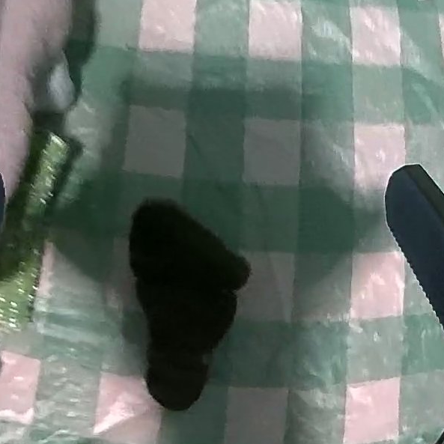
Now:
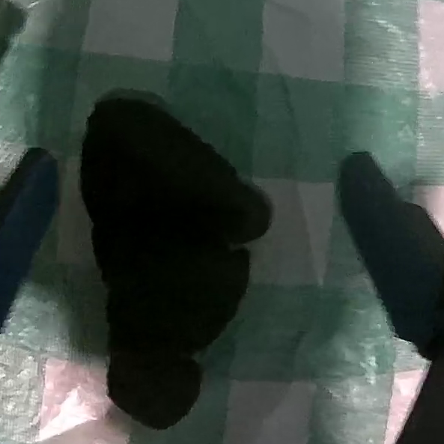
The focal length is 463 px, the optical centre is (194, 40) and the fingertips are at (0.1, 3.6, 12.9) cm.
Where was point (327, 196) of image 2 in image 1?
[290, 262]
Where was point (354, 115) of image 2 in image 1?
[308, 207]
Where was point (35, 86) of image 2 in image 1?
[92, 195]
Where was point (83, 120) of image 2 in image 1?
[128, 217]
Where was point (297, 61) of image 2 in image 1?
[268, 173]
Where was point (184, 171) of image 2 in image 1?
[195, 246]
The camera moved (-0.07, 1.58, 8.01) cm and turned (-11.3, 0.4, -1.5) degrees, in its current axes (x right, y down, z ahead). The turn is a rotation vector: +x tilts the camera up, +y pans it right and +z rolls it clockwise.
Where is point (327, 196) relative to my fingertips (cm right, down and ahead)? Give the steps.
In image 1: (290, 262)
Lens distortion: significant, but it mostly cancels in the depth
Without the rotation = (290, 262) rotated by (11.3, -0.4, 1.5) degrees = (276, 160)
Disparity in x = 276 - 327 = -51 px
Pixels from centre = 276 - 194 = 82 px
Depth = (focal length · move right - pixels from centre · move ahead) / disparity = (463 · (-0.07) - 82 · 8.01) / (-51) = (-32.41 - 656.82) / (-51) = -689.23 / (-51) = 13.5 cm
Right of the camera ≈ 4.2 cm
Down from the camera ≈ 4.9 cm
Offset = (right, down, depth) - fingertips = (4.2, 4.9, 13.5) - (0.1, 3.6, 12.9) = (4.1, 1.3, 0.6) cm
Between the fingers? maybe
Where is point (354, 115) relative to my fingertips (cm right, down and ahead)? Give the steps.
In image 1: (308, 207)
Lens distortion: significant, but it mostly cancels in the depth
Without the rotation = (308, 207) rotated by (11.3, -0.4, 1.5) degrees = (296, 112)
Disparity in x = 296 - 354 = -58 px
Pixels from centre = 296 - 194 = 102 px
Depth = (focal length · move right - pixels from centre · move ahead) / disparity = (463 · (-0.07) - 102 · 8.01) / (-58) = (-32.41 - 817.02) / (-58) = -849.43 / (-58) = 14.6 cm
Right of the camera ≈ 5.3 cm
Down from the camera ≈ 2.5 cm
Offset = (right, down, depth) - fingertips = (5.3, 2.5, 14.6) - (0.1, 3.6, 12.9) = (5.2, -1.1, 1.7) cm
Between the fingers? no
